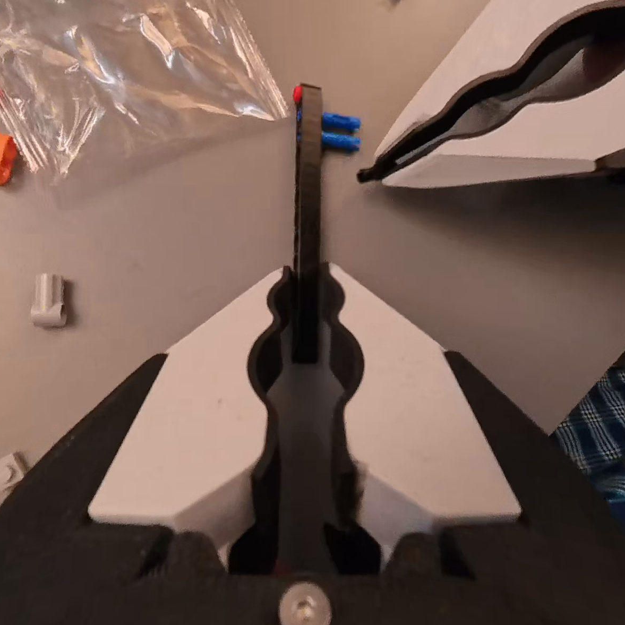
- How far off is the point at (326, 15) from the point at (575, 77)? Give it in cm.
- 12.1 cm
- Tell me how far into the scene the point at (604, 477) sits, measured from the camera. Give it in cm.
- 19.0 cm
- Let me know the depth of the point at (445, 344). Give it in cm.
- 16.9 cm
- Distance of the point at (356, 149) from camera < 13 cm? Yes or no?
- no
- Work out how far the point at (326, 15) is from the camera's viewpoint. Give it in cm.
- 17.2 cm
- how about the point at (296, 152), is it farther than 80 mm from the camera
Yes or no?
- yes
